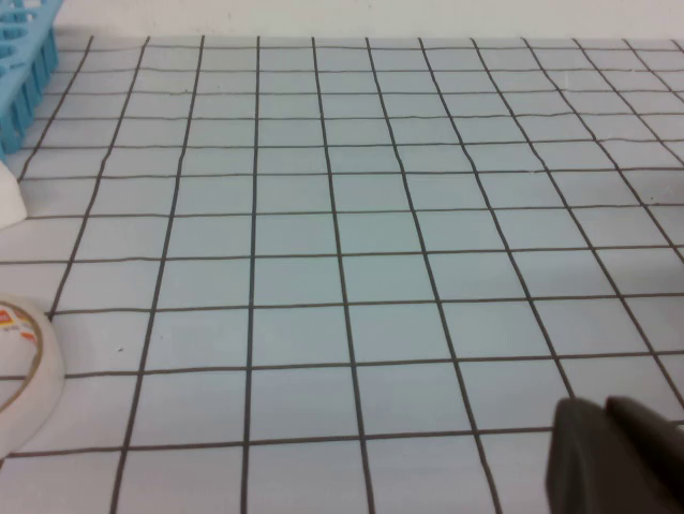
Work out whether the spot at (x=589, y=148) or the spot at (x=395, y=46) is the more distant one.
=> That's the spot at (x=395, y=46).
Is the spot at (x=45, y=115) farther from the camera than the spot at (x=241, y=229), or is it the other way around?
=> The spot at (x=45, y=115) is the farther one.
Taking 60 centimeters as the threshold, is the spot at (x=450, y=170) beyond it from the camera?
=> no
Tell me how far it is between the spot at (x=589, y=148) and the spot at (x=241, y=229).
=> Roughly 23.4 centimeters in a straight line.
Range to the spot at (x=515, y=158)?
=> 40.9 centimeters.
